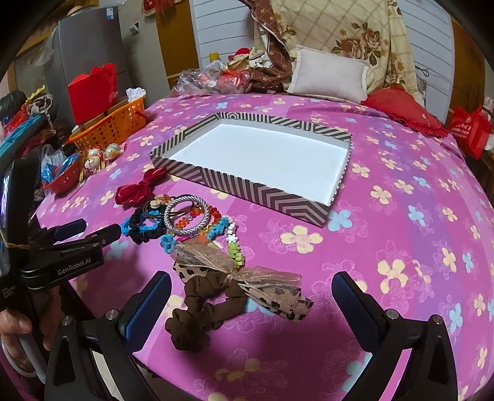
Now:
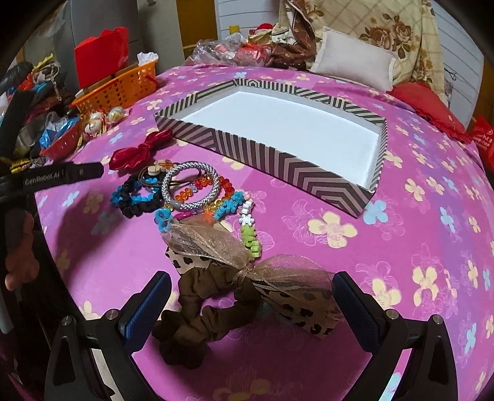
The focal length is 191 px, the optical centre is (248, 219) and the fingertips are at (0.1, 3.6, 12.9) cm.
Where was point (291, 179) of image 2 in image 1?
[265, 202]
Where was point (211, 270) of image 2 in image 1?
[208, 277]
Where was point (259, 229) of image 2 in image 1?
[242, 244]
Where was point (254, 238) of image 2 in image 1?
[238, 251]
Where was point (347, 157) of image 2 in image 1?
[315, 176]
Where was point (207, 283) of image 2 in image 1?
[205, 285]
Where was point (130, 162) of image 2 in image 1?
[133, 197]
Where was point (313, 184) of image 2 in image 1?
[282, 205]
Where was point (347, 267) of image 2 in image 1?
[314, 267]
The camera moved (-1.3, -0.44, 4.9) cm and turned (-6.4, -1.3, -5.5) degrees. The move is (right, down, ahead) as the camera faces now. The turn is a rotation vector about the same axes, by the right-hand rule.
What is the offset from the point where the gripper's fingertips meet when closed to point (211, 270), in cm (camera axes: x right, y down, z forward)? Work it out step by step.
Match in image 1: (208, 277)
Lens distortion: small
With the camera's turn undone = (208, 277) rotated by (6.4, 1.3, 5.5) degrees = (209, 250)
Shift in y = 250 - 270 = -20 px
Pixels from centre = 250 - 219 = 31 px
Depth = (focal length * move down - pixels from centre * move ahead) / shift = (191 * (-0.44) - 31 * 4.9) / (-20) = (-84.04 - 151.9) / (-20) = -235.94 / (-20) = 11.8 cm
Right of the camera ≈ -2.4 cm
Down from the camera ≈ 3.3 cm
From the fingertips = (right, down, depth) - fingertips = (-2.4, 3.3, 11.8) - (0.1, 3.6, 12.9) = (-2.5, -0.3, -1.1) cm
If I closed now, would that point be between the fingertips? maybe
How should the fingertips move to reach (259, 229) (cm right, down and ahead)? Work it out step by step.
Match in image 1: (242, 244)
Lens distortion: small
With the camera's turn undone = (242, 244) rotated by (6.4, 1.3, 5.5) degrees = (245, 222)
Shift in x = 245 - 259 = -14 px
Pixels from centre = 245 - 248 = -3 px
Depth = (focal length * move right - pixels from centre * move ahead) / shift = (191 * (-1.3) - (-3) * 4.9) / (-14) = (-248.3 - (-14.7)) / (-14) = -233.6 / (-14) = 16.7 cm
Right of the camera = (x - centre x) * depth / focal length = (259 - 248) * 16.7 / 191 = 1.0 cm
Down from the camera = (y - centre y) * depth / focal length = (229 - 219) * 16.7 / 191 = 0.9 cm
From the fingertips = (right, down, depth) - fingertips = (1.0, 0.9, 16.7) - (0.1, 3.6, 12.9) = (0.9, -2.7, 3.8) cm
If I closed now, would that point be between the fingertips? no
